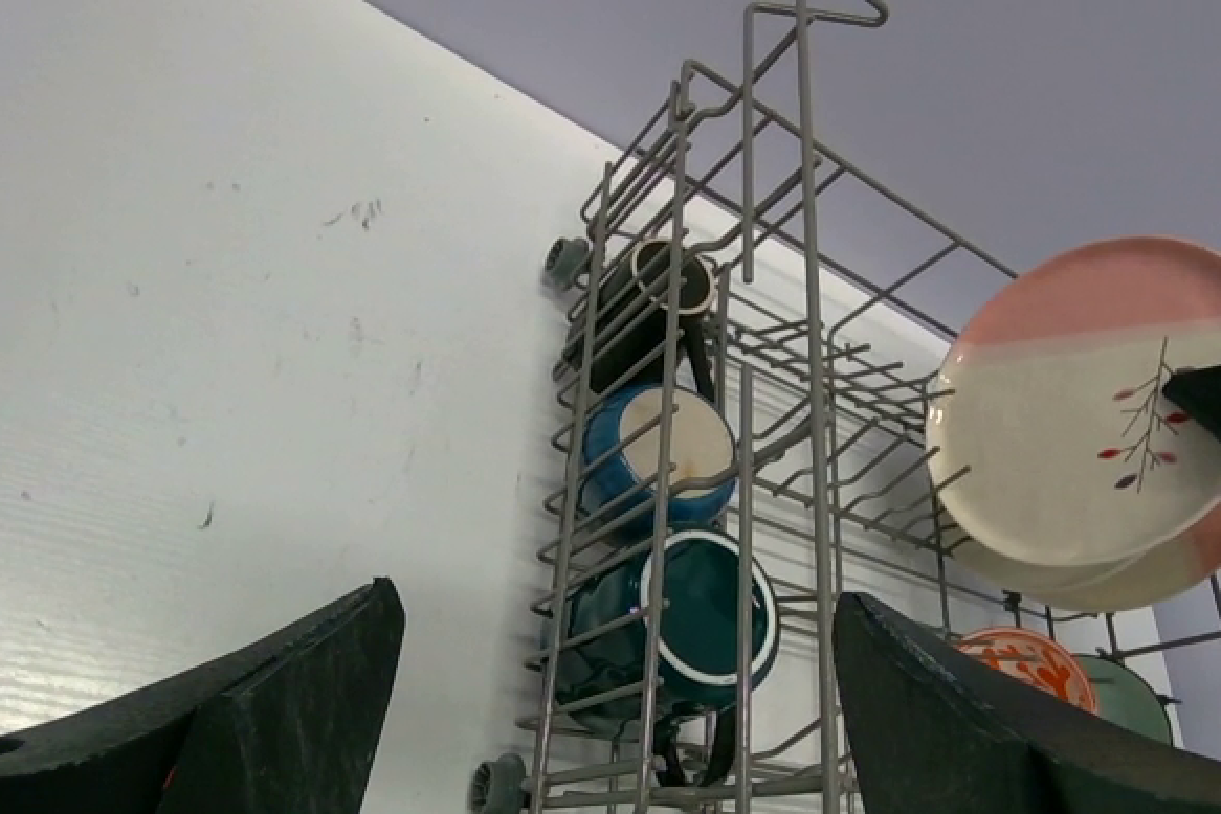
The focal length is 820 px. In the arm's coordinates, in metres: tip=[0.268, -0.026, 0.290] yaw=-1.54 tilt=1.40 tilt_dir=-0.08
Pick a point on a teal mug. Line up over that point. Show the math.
Teal mug: pixel (700, 622)
Where the gripper would land: (284, 790)
Error right in the image ≈ 0.130 m
Error up in the image ≈ 0.067 m
Image right, in the arm's axes = (cos(yaw), sin(yaw)) = (cos(-1.54), sin(-1.54)) = (0.031, -1.000)
Image up, in the arm's axes = (-sin(yaw), cos(yaw)) = (1.000, 0.031)
Move = error right * image right + error up * image up = 0.130 * (0.031, -1.000) + 0.067 * (1.000, 0.031) = (0.071, -0.128) m
Goal = tip + move = (0.268, -0.026) + (0.071, -0.128) = (0.339, -0.154) m
Length of the move = sqrt(0.071^2 + (-0.128)^2) = 0.146 m
Lined up to begin with (within 0.02 m)? 0.146 >= 0.02, so no
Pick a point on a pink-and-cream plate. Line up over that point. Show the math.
Pink-and-cream plate: pixel (1092, 471)
Where the gripper would land: (284, 790)
Error right in the image ≈ 0.368 m
Error up in the image ≈ 0.191 m
Image right, in the arm's axes = (cos(yaw), sin(yaw)) = (cos(-1.54), sin(-1.54)) = (0.031, -1.000)
Image up, in the arm's axes = (-sin(yaw), cos(yaw)) = (1.000, 0.031)
Move = error right * image right + error up * image up = 0.368 * (0.031, -1.000) + 0.191 * (1.000, 0.031) = (0.202, -0.362) m
Goal = tip + move = (0.268, -0.026) + (0.202, -0.362) = (0.470, -0.388) m
Length of the move = sqrt(0.202^2 + (-0.362)^2) = 0.415 m
Lined up to begin with (within 0.02 m)? 0.415 >= 0.02, so no
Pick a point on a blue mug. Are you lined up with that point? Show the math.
Blue mug: pixel (700, 434)
Where the gripper would land: (284, 790)
Error right in the image ≈ 0.142 m
Error up in the image ≈ 0.176 m
Image right, in the arm's axes = (cos(yaw), sin(yaw)) = (cos(-1.54), sin(-1.54)) = (0.031, -1.000)
Image up, in the arm's axes = (-sin(yaw), cos(yaw)) = (1.000, 0.031)
Move = error right * image right + error up * image up = 0.142 * (0.031, -1.000) + 0.176 * (1.000, 0.031) = (0.180, -0.137) m
Goal = tip + move = (0.268, -0.026) + (0.180, -0.137) = (0.448, -0.163) m
Length of the move = sqrt(0.180^2 + (-0.137)^2) = 0.226 m
Lined up (within 0.02 m)? 0.226 >= 0.02, so no
